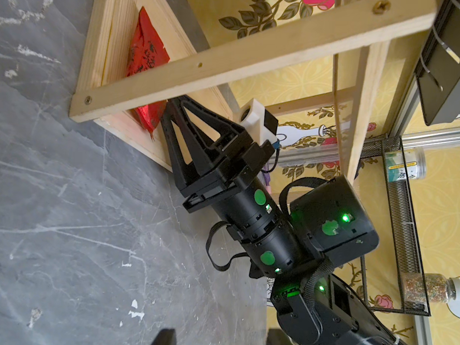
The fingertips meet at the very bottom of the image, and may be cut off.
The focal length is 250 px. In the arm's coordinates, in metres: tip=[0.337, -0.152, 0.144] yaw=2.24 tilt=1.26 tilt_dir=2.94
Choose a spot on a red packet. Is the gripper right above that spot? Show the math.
Red packet: at (147, 54)
Spot straight below the gripper: (0, 311)
Offset right in the image ≈ 0.063 m
Offset up in the image ≈ 0.195 m
Image right, in the arm's axes = (cos(yaw), sin(yaw)) = (cos(2.24), sin(2.24)) = (-0.620, 0.784)
Image up, in the arm's axes = (-sin(yaw), cos(yaw)) = (-0.784, -0.620)
Move = offset right * image right + offset up * image up = 0.063 * (-0.620, 0.784) + 0.195 * (-0.784, -0.620) = (-0.192, -0.072) m
Target = tip + move = (0.337, -0.152) + (-0.192, -0.072) = (0.145, -0.224) m
Distance to move = sqrt((-0.192)^2 + (-0.072)^2) = 0.205 m
Lined up (within 0.02 m)? 0.205 >= 0.02, so no
